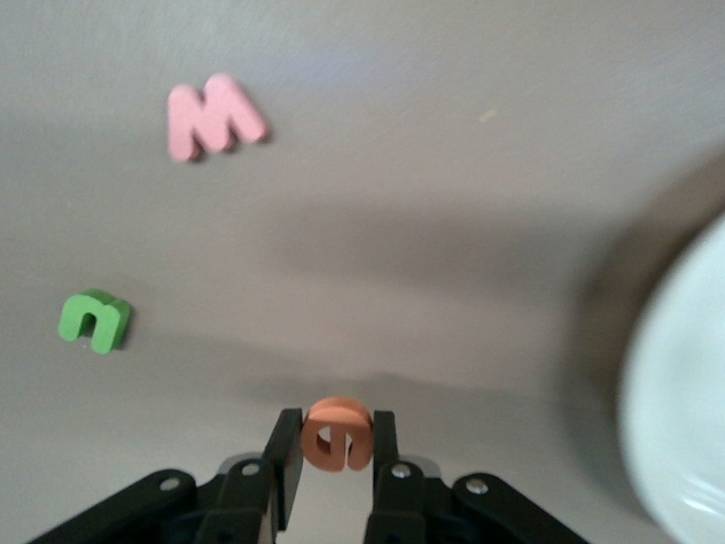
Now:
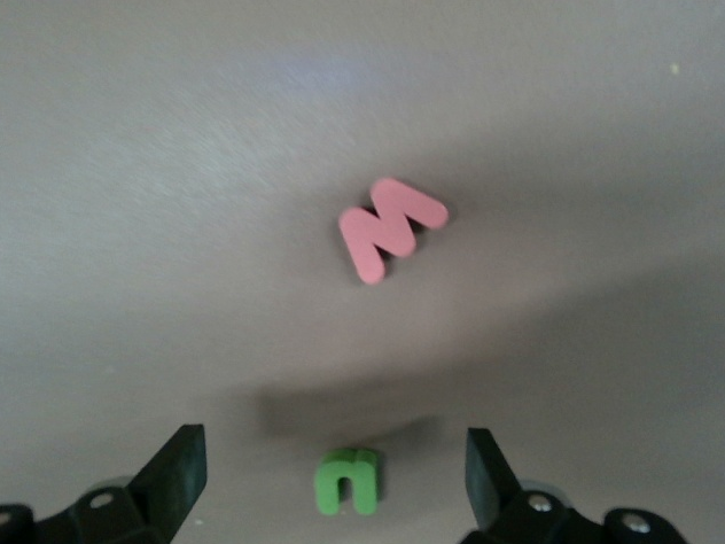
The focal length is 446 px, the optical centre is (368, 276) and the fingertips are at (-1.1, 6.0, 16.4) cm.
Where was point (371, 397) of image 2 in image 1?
[144, 259]
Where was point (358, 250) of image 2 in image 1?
[177, 127]
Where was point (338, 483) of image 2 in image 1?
[85, 317]
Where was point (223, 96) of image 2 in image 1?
out of view
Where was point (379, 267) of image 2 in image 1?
[188, 150]
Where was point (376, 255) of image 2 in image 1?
[190, 137]
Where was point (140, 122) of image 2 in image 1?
out of view
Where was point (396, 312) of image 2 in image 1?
[192, 196]
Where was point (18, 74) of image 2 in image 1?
out of view
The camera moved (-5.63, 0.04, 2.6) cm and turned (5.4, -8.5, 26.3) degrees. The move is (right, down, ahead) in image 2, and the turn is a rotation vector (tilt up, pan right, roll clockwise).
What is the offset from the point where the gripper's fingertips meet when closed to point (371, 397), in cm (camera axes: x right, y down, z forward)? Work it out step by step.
In image 1: (144, 259)
Lens distortion: small
Corrected for the turn = (144, 259) rotated by (-5.4, 8.5, -26.3) degrees = (242, 381)
Parallax in x = 242 - 371 = -129 px
Pixels from centre = 242 - 368 = -126 px
Depth = (focal length × move right - pixels from centre × move ahead) / parallax = (446 × (-5.63) - (-126) × 2.6) / (-129) = (-2510.98 - (-327.6)) / (-129) = -2183.38 / (-129) = 16.9 cm
Right of the camera = (x - centre x) × depth / focal length = (371 - 368) × 16.9 / 446 = 0.1 cm
Down from the camera = (y - centre y) × depth / focal length = (397 - 276) × 16.9 / 446 = 4.6 cm
Offset = (right, down, depth) - fingertips = (0.1, 4.6, 16.9) - (-1.1, 6.0, 16.4) = (1.2, -1.4, 0.5) cm
Would the fingertips close on that exact spot? maybe
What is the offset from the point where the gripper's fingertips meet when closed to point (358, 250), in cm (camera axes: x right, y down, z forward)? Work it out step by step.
In image 1: (177, 127)
Lens distortion: small
Corrected for the turn = (177, 127) rotated by (-5.4, 8.5, -26.3) degrees = (219, 256)
Parallax in x = 219 - 358 = -139 px
Pixels from centre = 219 - 368 = -149 px
Depth = (focal length × move right - pixels from centre × move ahead) / parallax = (446 × (-5.63) - (-149) × 2.6) / (-139) = (-2510.98 - (-387.4)) / (-139) = -2123.58 / (-139) = 15.3 cm
Right of the camera = (x - centre x) × depth / focal length = (358 - 368) × 15.3 / 446 = -0.3 cm
Down from the camera = (y - centre y) × depth / focal length = (250 - 276) × 15.3 / 446 = -0.9 cm
Offset = (right, down, depth) - fingertips = (-0.3, -0.9, 15.3) - (-1.1, 6.0, 16.4) = (0.8, -6.9, -1.1) cm
Would the fingertips close on that exact spot? no
